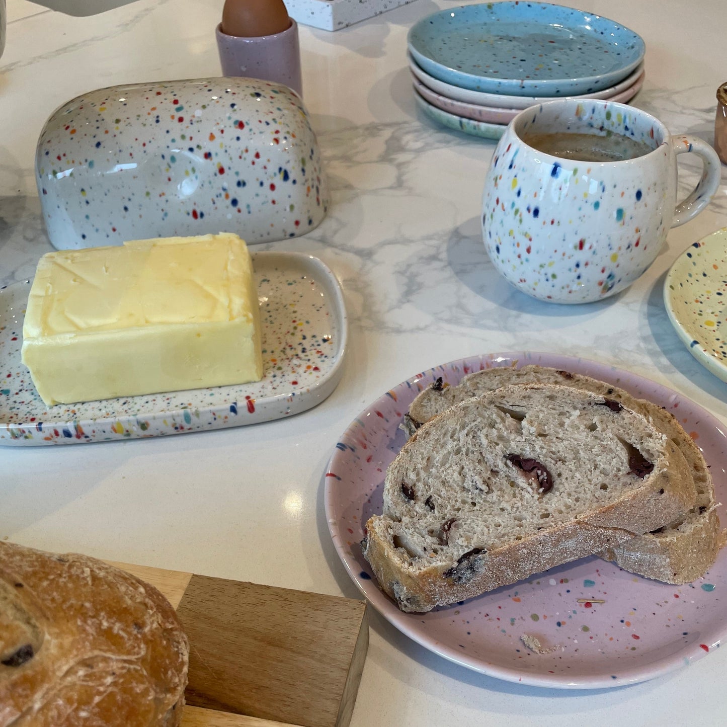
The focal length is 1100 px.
### How far does the block of butter at column 142, row 318 extend at its longest?
Roughly 106 millimetres at its longest.

### How far does the speckled ceramic butter dish lid at column 179, row 163 extend at its longest?
Roughly 149 millimetres at its longest.

### Using depth, how far is the speckled ceramic mug at column 586, row 201 from the speckled ceramic butter dish lid at column 179, row 163?
It's about 213 millimetres.

### For the speckled ceramic butter dish lid at column 179, row 163 and the block of butter at column 142, row 318, which is farther from the camera?
The speckled ceramic butter dish lid.

### How wide must the gripper open to fit around the speckled ceramic mug at column 586, row 201?
The speckled ceramic mug at column 586, row 201: about 113 millimetres.

